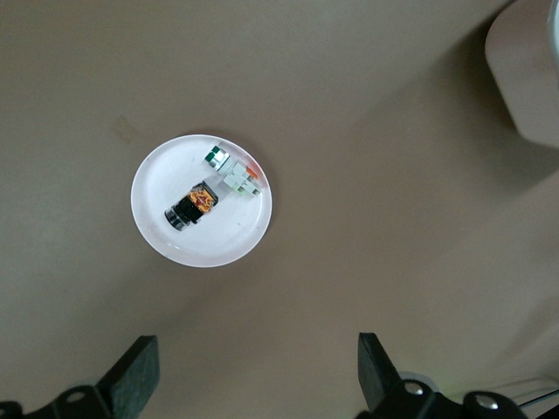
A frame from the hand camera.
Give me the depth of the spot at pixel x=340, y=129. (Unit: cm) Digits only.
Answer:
46.3
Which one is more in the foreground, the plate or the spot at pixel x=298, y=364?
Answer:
plate
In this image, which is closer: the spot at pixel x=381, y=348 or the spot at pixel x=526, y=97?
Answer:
spot at pixel x=381, y=348
